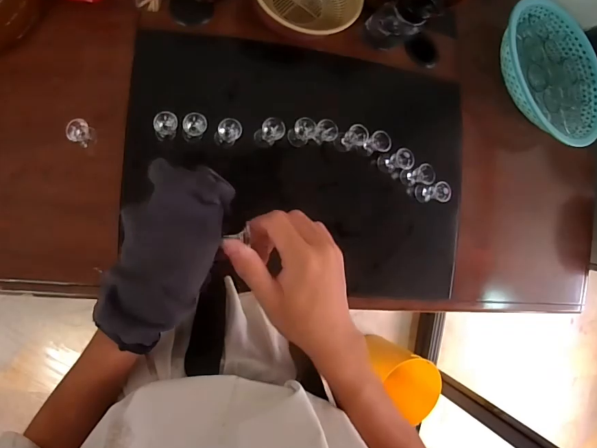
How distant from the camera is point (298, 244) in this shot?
319 millimetres

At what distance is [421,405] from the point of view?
120.4 cm

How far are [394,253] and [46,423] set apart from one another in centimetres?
52.7

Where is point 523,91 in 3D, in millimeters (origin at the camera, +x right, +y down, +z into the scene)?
(394, -238, 634)

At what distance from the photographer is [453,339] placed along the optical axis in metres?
1.70

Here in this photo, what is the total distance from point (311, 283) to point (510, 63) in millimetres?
597

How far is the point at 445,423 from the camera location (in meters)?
1.52

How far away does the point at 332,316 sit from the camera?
326 mm

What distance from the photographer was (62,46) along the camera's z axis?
1.683 feet

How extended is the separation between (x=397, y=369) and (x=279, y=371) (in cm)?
97.6

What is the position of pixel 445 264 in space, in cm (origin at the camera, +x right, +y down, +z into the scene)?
(25.2, 6.1, 68.9)

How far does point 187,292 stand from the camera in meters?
0.29

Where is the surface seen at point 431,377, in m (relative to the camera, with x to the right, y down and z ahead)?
(0.421, 0.454, 1.197)

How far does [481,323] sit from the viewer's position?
1.70 metres

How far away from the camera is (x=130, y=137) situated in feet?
1.77
